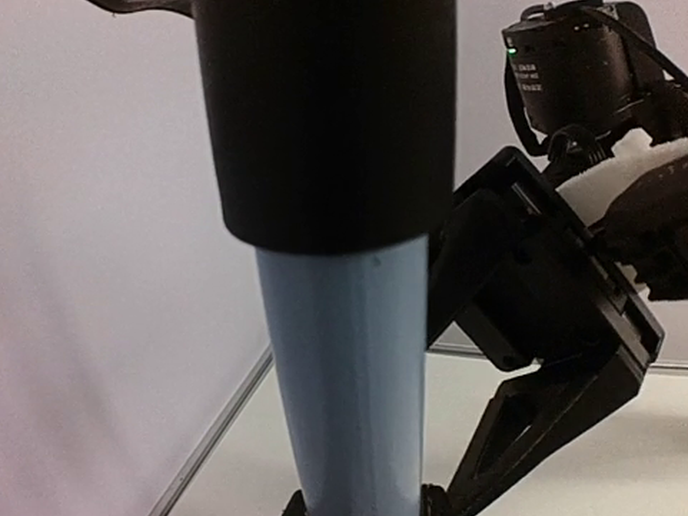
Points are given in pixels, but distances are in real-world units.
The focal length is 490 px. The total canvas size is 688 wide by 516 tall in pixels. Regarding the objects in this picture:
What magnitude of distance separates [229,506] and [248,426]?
0.396 feet

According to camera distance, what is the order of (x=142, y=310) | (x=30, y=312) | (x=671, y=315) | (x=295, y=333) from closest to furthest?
(x=295, y=333) → (x=30, y=312) → (x=142, y=310) → (x=671, y=315)

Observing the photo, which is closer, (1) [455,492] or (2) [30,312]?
(1) [455,492]

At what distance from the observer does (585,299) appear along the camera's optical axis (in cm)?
15.4

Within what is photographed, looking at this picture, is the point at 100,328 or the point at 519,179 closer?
the point at 519,179

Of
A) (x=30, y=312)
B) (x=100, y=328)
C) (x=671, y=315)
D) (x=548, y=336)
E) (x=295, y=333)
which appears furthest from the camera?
(x=671, y=315)

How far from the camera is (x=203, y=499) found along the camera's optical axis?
1.500 feet

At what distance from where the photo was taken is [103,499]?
0.381 meters

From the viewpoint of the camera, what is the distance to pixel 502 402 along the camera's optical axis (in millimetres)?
183

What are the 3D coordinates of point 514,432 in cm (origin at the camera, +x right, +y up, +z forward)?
(6.6, -6.8, 17.2)

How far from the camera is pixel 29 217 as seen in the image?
1.039ft

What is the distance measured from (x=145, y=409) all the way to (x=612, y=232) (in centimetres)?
45.7

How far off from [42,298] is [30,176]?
0.094m

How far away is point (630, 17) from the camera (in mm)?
181

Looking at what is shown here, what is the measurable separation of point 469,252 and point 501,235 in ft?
0.041

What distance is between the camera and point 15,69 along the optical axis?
0.938 feet

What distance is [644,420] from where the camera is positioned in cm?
48.6

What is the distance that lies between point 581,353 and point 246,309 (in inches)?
21.11

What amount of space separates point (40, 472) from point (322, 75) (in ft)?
1.367

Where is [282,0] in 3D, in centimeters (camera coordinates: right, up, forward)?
(-0.5, 2.1, 3.6)

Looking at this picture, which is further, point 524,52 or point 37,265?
point 37,265

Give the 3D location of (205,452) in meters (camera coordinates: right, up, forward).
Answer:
(-0.166, -0.228, 0.527)

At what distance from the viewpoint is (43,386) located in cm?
32.9
